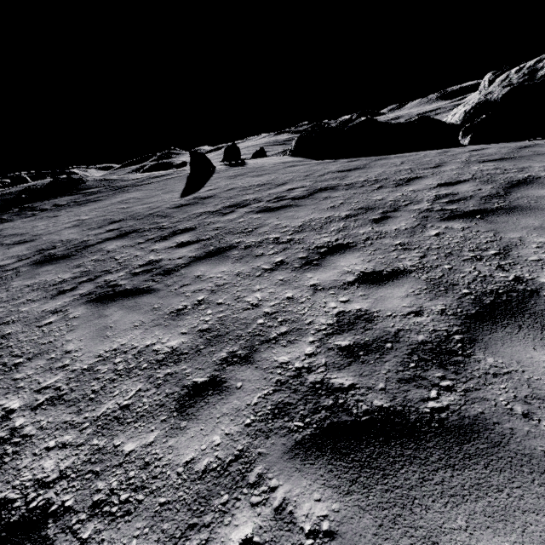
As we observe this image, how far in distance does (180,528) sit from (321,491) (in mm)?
808

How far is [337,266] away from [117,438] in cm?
297

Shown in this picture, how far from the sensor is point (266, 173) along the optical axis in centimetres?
1216

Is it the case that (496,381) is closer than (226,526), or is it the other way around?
(226,526)

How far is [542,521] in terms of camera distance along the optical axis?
1.25 meters

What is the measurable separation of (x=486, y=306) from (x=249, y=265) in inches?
117

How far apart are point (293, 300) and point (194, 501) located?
204 centimetres

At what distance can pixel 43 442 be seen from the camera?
7.19 ft

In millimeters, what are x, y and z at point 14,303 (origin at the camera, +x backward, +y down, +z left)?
(-4910, 560, 4657)

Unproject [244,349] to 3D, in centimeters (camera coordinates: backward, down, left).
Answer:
(-265, 75, 27)

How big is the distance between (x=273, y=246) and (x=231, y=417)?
3.16 m

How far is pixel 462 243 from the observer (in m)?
3.57

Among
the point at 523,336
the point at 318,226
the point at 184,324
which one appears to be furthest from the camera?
the point at 318,226

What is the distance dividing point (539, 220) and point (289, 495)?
458 cm

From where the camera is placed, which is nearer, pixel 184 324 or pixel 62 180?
pixel 184 324

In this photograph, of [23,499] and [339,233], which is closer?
[23,499]

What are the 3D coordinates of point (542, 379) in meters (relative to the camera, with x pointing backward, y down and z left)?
(-1.82, 0.71, -1.81)

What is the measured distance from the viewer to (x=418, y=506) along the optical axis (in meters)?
1.38

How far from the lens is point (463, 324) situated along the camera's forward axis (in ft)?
7.82

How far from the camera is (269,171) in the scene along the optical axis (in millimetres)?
12414

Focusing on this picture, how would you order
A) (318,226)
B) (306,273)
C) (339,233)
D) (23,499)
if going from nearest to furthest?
(23,499) < (306,273) < (339,233) < (318,226)

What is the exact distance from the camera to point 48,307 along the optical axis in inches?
175

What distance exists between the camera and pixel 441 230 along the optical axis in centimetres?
403
